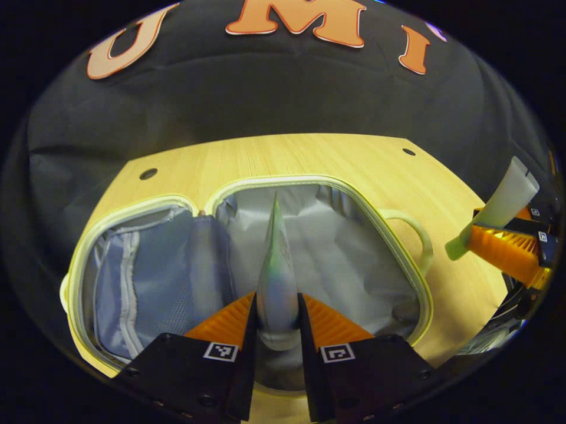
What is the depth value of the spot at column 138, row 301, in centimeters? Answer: 15.5 cm
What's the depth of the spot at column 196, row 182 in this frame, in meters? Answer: 0.399 m
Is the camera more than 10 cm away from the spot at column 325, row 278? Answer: yes
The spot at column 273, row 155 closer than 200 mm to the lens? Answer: no
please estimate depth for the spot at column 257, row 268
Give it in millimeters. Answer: 242 mm
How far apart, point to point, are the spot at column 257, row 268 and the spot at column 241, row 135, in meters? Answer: 0.492 m
